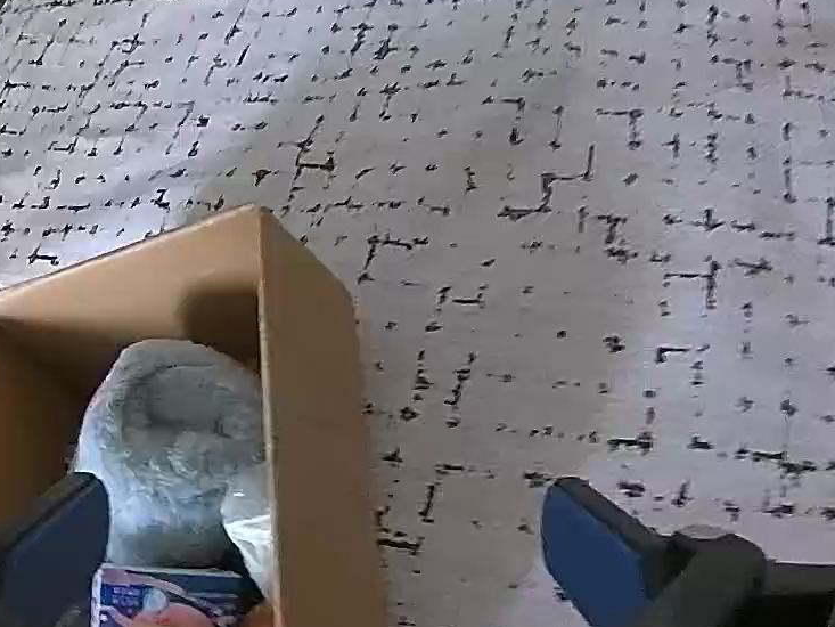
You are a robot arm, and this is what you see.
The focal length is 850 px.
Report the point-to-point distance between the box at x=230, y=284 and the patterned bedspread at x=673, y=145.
around 22 cm
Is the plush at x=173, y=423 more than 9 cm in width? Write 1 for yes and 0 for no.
0
